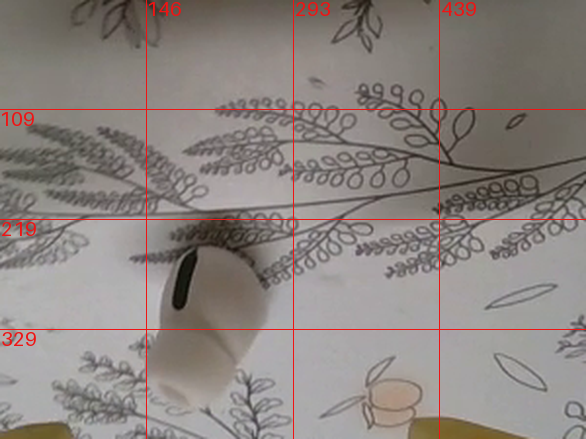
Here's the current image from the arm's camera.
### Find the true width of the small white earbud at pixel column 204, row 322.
1.5 cm

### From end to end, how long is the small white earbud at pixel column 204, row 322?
2.2 cm

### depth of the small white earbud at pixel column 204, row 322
10.6 cm

